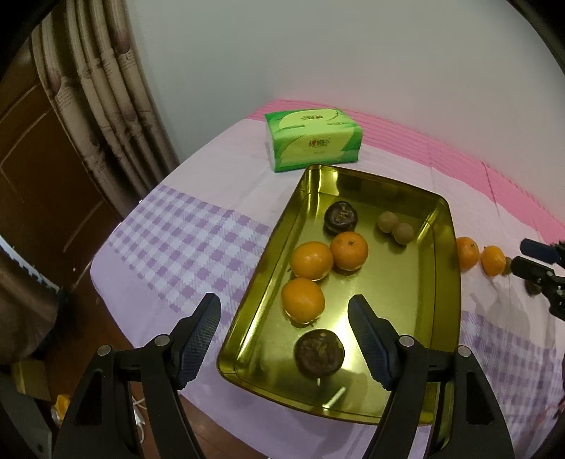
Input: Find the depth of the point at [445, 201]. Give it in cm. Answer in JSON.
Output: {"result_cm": 19.6}
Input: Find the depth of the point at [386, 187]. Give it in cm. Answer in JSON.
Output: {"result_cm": 22.9}
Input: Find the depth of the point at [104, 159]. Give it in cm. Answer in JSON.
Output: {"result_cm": 65.6}
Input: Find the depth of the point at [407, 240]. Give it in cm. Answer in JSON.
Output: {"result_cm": 21.2}
